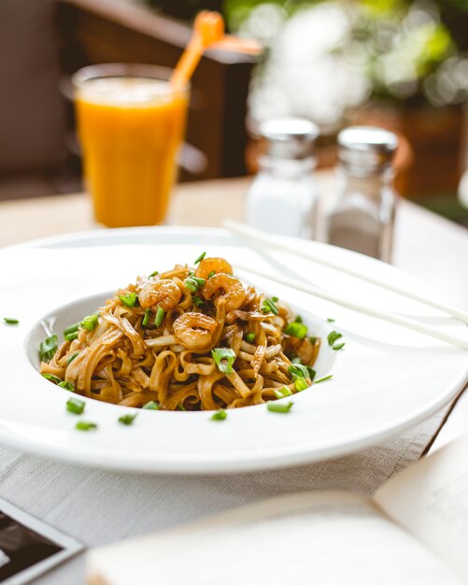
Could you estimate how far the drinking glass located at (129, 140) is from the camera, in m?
Approx. 0.884m.

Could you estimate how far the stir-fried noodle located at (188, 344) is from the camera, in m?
Approx. 0.615m.

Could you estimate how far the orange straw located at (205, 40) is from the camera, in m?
Approx. 0.870m.

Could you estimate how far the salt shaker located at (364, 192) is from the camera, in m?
Approx. 0.834m.

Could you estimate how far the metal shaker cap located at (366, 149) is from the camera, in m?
Approx. 0.814m.

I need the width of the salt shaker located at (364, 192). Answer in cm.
Approx. 4.1cm.

